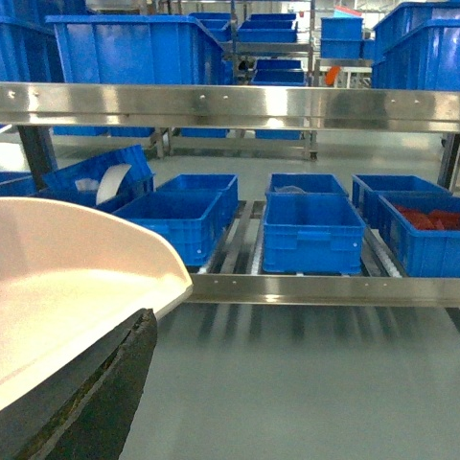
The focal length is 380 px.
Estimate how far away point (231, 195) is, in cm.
177.2
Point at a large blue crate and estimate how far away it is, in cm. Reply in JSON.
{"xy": [106, 48], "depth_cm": 91.3}
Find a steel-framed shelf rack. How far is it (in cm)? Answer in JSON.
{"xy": [196, 107], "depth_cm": 91.9}
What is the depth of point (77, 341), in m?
0.209
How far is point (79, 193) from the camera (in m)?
1.568
